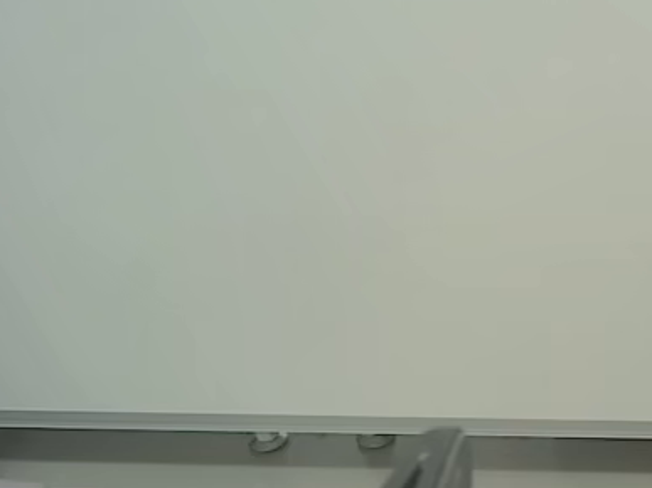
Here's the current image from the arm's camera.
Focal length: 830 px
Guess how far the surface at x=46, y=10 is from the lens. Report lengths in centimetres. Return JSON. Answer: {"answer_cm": 71.2}
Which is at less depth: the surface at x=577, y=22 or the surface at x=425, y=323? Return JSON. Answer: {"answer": "surface at x=577, y=22"}
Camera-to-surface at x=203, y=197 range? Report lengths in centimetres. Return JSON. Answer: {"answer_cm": 74.2}
